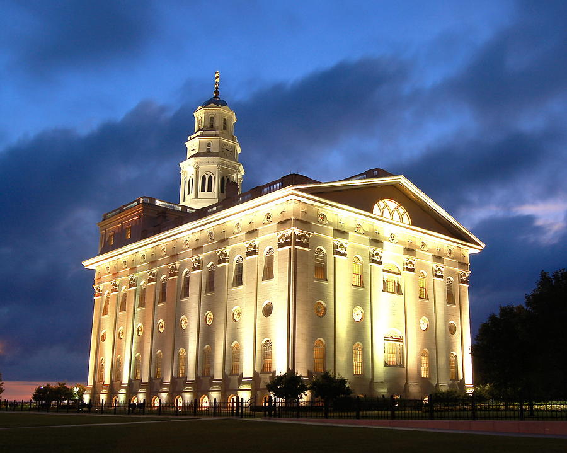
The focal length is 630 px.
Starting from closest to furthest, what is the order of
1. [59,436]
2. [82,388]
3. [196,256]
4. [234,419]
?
[59,436] → [234,419] → [196,256] → [82,388]

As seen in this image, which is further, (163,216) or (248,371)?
(163,216)

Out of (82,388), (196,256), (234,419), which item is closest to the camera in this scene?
(234,419)

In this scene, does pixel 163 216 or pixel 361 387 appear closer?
pixel 361 387

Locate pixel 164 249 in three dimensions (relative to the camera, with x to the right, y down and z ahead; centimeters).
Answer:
(-1108, 216, 5891)

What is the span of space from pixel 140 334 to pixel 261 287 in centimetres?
1880

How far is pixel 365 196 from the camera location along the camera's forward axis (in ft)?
166

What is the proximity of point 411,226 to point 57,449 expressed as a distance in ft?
136

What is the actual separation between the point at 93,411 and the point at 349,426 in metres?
31.6

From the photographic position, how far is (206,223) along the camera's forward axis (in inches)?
2106

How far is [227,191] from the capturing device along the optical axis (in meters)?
55.0

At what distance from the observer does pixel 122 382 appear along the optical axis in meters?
60.3

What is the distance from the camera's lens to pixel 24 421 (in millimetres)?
31750

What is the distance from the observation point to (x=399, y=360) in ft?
164

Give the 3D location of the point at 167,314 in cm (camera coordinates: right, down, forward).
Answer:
(-1026, 778, 5600)

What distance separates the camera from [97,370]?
6519 centimetres

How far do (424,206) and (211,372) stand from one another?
907 inches

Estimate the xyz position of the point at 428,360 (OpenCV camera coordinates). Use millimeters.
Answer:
(11948, 11089, 52438)

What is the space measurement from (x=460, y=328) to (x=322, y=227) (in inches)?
725

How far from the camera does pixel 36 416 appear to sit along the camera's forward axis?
40.1m

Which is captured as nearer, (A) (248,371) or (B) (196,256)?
(A) (248,371)

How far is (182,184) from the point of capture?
73812 millimetres

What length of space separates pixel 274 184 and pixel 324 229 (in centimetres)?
515
